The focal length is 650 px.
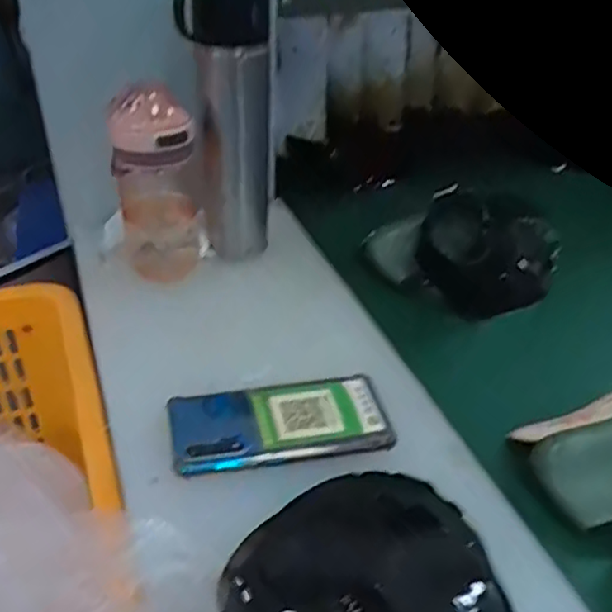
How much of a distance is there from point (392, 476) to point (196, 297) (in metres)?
0.279

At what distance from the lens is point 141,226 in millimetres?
616

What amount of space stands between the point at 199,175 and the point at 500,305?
34.5 centimetres

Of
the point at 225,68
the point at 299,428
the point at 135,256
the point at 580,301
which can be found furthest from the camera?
the point at 580,301

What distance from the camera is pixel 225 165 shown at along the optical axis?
0.606 metres

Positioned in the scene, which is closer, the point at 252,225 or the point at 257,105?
the point at 257,105

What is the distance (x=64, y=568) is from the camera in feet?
1.175

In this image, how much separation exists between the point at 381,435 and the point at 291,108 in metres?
0.392

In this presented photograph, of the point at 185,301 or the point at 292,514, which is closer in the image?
the point at 292,514

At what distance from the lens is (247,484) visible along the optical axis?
42.3 centimetres

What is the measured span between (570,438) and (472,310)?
0.227 m

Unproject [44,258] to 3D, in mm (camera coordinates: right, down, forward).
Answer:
(-406, -74, 995)

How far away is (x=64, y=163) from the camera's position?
641 millimetres

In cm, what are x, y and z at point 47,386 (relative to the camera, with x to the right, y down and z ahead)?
(-29.1, 9.0, 71.5)

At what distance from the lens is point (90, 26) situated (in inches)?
24.55

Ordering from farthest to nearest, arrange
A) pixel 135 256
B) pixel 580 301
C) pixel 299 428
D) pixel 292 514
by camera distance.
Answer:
pixel 580 301
pixel 135 256
pixel 299 428
pixel 292 514

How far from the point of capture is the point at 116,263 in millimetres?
630

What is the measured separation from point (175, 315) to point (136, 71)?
281mm

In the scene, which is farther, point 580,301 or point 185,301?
point 580,301

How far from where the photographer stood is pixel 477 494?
44.2cm

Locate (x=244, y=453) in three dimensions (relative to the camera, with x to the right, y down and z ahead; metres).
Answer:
(-0.043, 0.102, 0.446)

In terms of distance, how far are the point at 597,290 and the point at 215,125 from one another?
49.8 centimetres

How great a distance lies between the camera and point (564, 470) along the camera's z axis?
487 millimetres
